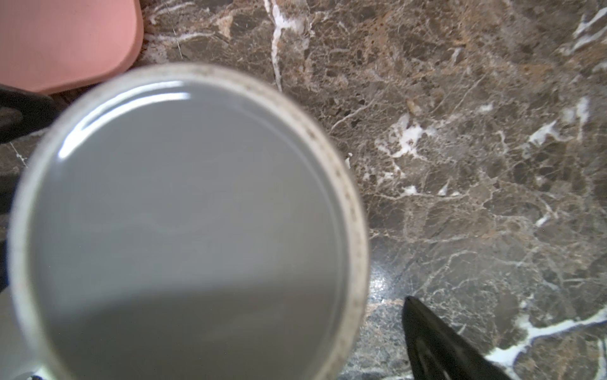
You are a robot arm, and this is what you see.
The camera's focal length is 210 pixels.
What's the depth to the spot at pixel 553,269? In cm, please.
Looks like 14.8 cm.

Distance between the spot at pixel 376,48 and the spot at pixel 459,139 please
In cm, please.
8.3 cm or so.

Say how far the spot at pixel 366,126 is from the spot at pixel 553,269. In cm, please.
It comes to 16.1 cm.

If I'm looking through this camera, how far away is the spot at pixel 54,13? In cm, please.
15.5 cm from the camera.

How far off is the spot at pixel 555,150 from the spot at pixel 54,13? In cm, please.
36.7 cm or so.

